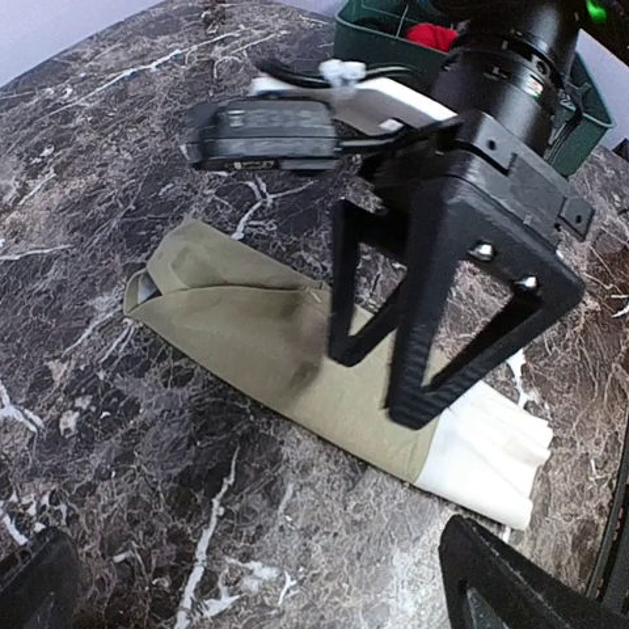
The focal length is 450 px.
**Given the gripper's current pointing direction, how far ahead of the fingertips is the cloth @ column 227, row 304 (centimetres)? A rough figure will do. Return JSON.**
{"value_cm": 17}

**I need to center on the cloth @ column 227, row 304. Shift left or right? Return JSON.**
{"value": "left"}

